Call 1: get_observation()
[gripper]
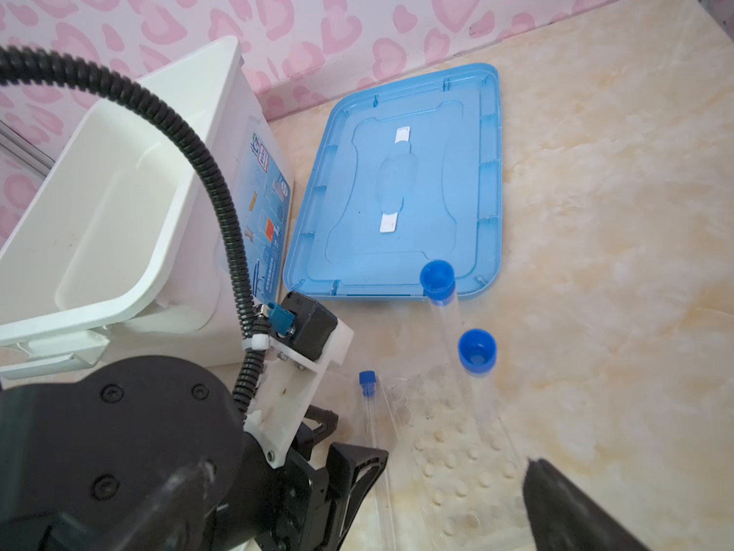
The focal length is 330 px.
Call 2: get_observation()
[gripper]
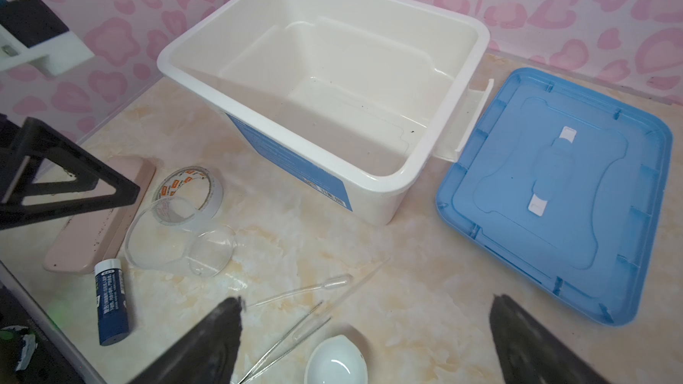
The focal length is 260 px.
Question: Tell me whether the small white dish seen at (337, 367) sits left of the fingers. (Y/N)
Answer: Y

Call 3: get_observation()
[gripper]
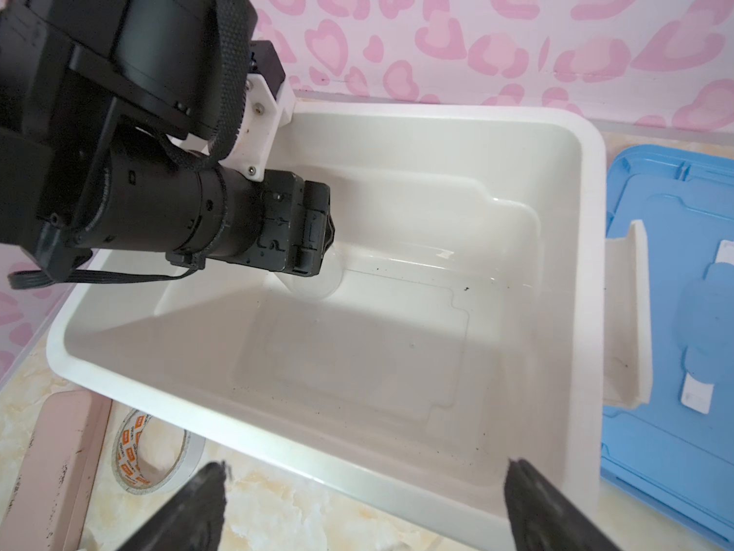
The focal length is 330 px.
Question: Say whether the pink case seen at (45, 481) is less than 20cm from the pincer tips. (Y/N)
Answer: N

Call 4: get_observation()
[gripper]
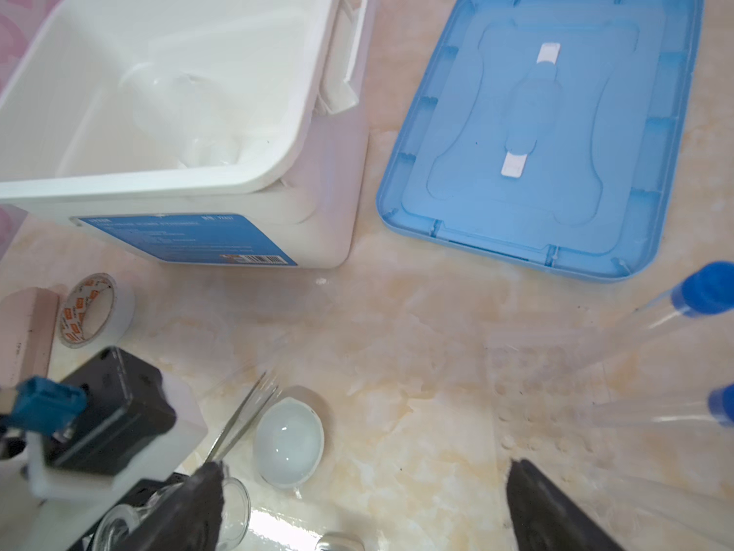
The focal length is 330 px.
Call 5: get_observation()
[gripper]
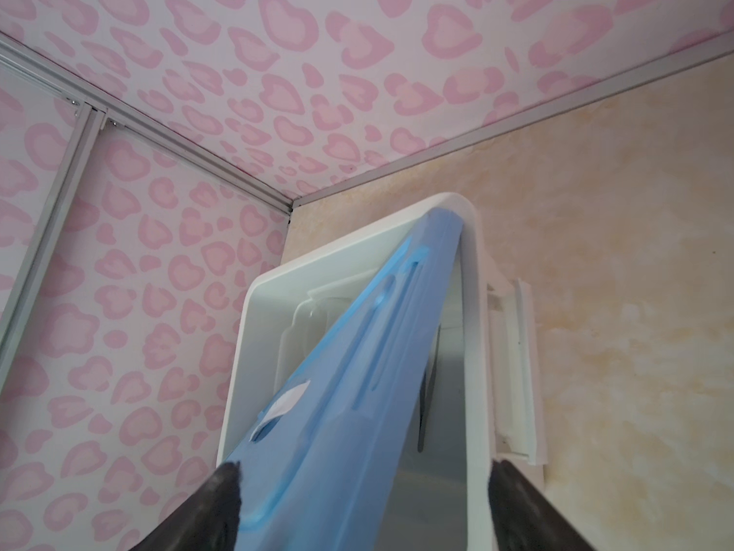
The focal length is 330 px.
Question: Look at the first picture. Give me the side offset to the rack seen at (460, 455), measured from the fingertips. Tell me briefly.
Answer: Around 8.0cm right.

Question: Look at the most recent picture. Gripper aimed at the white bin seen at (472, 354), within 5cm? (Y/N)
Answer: N

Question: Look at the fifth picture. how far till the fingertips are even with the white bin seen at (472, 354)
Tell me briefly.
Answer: Something like 9.3cm.

